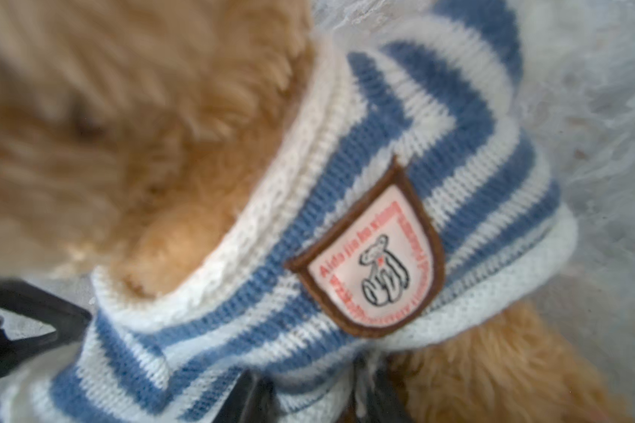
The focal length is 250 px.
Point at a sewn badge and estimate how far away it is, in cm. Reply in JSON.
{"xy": [341, 267], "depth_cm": 5.9}
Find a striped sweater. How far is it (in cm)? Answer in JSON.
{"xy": [411, 100], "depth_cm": 5.8}
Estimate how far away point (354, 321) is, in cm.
6.1
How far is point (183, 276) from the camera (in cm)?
5.9
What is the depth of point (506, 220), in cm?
6.1
